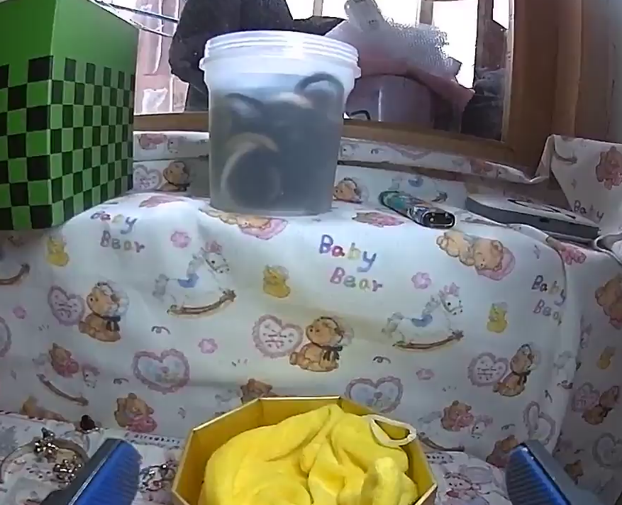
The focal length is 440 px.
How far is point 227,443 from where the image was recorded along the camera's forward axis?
20.6 cm

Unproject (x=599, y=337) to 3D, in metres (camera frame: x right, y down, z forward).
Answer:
(0.196, 0.051, 0.243)

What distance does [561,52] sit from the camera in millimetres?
342

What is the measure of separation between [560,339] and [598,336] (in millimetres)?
42

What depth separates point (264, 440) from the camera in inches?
8.68

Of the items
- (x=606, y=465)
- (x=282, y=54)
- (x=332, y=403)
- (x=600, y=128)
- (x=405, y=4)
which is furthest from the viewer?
(x=405, y=4)

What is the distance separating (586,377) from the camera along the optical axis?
0.833 ft

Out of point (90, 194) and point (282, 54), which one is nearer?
point (282, 54)

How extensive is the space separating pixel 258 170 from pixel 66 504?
19.8 cm

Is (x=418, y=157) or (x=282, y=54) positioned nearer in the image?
(x=282, y=54)

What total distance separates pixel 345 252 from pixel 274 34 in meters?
0.127

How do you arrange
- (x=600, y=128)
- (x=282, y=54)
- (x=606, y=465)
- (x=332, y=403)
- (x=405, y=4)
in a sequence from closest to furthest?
(x=282, y=54)
(x=332, y=403)
(x=606, y=465)
(x=600, y=128)
(x=405, y=4)

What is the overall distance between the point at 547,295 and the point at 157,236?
0.764 feet

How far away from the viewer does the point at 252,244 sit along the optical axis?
226 mm

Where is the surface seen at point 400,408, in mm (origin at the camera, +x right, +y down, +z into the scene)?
(57, 98, 258)

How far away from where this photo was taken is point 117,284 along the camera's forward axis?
0.232 m

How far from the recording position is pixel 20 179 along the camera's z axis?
19.2 cm

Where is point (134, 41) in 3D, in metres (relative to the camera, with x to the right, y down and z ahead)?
(-0.132, -0.164, 0.283)

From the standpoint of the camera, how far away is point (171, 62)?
54.1 centimetres

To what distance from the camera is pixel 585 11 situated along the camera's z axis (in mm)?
301

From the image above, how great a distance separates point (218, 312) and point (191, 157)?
14.1 cm

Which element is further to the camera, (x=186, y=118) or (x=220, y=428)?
(x=186, y=118)

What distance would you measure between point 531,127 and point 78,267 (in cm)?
39.6
